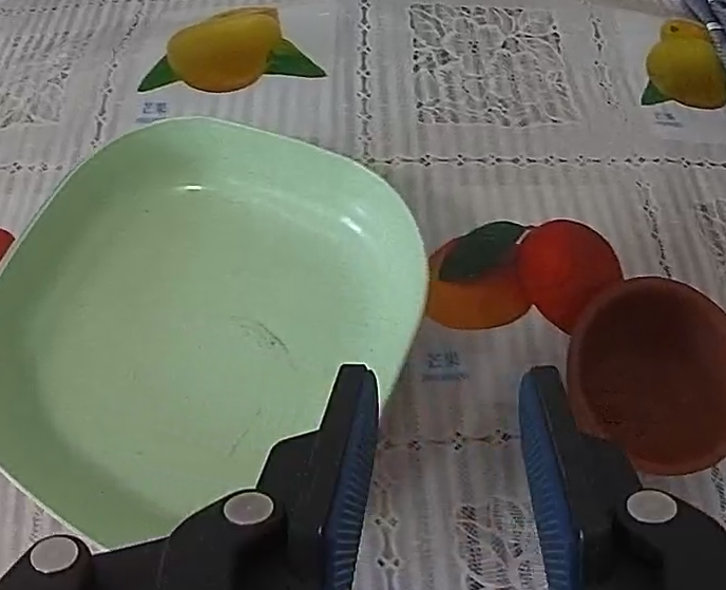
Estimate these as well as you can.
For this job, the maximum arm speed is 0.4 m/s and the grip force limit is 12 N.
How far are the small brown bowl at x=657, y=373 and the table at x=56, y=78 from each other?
30.4 centimetres
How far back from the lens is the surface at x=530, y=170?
27.1 centimetres
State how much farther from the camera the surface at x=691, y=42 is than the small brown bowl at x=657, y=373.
9.0 centimetres
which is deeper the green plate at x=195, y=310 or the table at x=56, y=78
The table
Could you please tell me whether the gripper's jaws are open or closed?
The gripper's jaws are open.
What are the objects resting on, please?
A fruit-patterned tablecloth
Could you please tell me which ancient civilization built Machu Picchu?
The Inca
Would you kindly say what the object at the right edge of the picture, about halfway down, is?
A small brown bowl
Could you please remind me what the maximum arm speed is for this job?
The maximum arm speed is 0.4 m/s.
